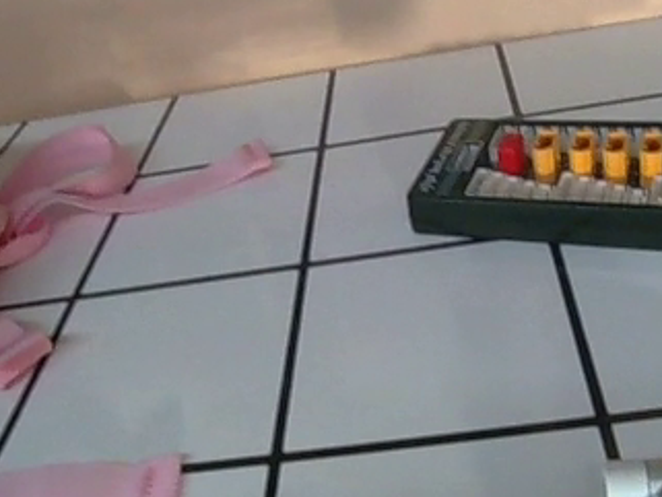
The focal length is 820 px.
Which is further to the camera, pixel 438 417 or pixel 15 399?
pixel 15 399

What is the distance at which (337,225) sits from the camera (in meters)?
0.35

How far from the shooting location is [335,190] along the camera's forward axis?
378 mm

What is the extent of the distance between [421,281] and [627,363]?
0.282 ft

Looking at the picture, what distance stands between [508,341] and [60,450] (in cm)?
15.4

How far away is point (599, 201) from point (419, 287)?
75 millimetres

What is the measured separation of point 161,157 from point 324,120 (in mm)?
90

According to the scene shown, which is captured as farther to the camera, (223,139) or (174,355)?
(223,139)

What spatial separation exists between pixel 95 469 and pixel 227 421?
0.143 ft

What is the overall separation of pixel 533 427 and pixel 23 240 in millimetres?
255

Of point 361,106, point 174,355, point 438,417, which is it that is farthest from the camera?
point 361,106

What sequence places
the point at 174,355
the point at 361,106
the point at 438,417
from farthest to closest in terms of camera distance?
the point at 361,106, the point at 174,355, the point at 438,417

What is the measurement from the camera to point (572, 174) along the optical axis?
31.4 centimetres

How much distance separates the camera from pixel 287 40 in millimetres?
493

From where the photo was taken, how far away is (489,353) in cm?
26.9

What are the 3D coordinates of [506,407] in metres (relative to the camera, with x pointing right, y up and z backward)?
(0.054, -0.049, -0.249)

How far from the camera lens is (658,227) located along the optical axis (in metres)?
0.29

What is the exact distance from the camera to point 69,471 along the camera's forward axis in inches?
10.51

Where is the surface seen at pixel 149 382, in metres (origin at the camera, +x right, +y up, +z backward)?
(-0.064, -0.048, -0.296)

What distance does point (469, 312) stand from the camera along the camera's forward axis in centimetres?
28.8

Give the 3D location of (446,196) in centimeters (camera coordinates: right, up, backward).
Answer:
(4.6, 2.1, -32.4)

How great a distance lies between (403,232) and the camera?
1.112ft

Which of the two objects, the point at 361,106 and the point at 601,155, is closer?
the point at 601,155
